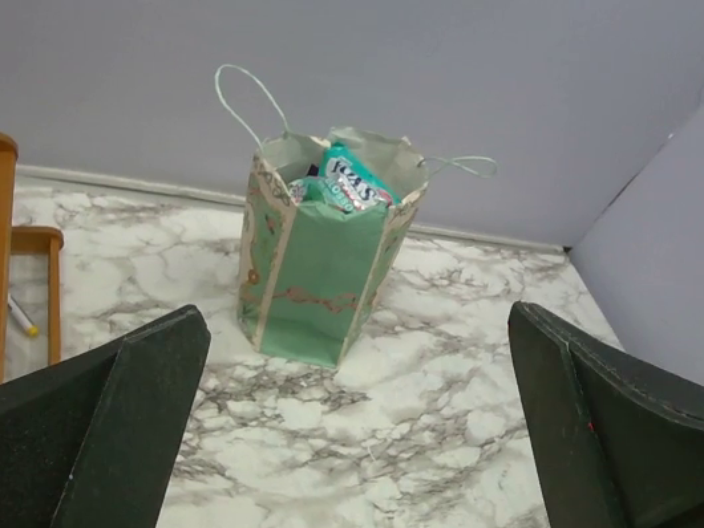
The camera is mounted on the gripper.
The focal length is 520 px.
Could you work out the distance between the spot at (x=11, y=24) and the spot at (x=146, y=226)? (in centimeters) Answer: 28.2cm.
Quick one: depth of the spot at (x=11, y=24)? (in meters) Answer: 0.612m.
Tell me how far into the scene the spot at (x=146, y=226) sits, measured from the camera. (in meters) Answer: 0.749m.
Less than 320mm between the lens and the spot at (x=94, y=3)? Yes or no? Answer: No.
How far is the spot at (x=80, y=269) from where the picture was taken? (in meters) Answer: 0.663m.
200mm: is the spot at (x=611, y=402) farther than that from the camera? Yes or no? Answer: No.
